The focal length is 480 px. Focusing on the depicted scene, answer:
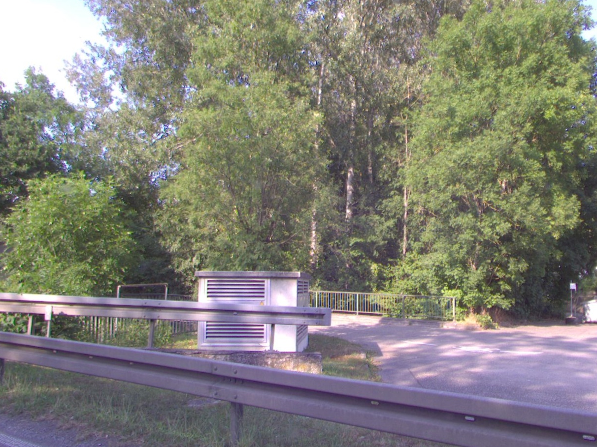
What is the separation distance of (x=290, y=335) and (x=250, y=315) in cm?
182

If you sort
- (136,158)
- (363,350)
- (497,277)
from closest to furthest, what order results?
(363,350) → (497,277) → (136,158)

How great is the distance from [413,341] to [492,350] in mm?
2886

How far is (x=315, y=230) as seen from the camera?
12.8m

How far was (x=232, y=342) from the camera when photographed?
394 inches

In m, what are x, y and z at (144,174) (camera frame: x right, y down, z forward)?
(-9.50, -2.90, 32.25)

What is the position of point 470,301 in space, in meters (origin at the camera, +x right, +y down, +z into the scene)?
(7.35, 3.20, 19.72)

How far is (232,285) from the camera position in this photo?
33.4 ft

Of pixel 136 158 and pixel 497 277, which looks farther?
pixel 136 158

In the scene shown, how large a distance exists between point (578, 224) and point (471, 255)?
6420 millimetres

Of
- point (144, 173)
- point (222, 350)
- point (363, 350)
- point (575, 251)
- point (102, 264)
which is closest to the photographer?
point (222, 350)

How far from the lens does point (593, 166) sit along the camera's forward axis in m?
22.6

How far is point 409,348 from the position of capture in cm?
1359

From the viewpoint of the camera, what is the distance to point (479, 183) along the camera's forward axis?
18580 mm

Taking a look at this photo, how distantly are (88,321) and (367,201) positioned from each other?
23944 millimetres

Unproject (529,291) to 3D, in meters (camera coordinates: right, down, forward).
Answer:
(11.32, 3.16, 22.28)

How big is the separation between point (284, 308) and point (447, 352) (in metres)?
5.52

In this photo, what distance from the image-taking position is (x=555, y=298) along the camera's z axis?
29.3 metres

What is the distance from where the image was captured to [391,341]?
15137mm

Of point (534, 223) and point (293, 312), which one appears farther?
point (534, 223)

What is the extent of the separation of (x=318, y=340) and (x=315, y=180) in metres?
4.33

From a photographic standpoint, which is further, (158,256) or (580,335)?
(158,256)

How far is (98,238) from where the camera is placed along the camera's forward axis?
16534 millimetres
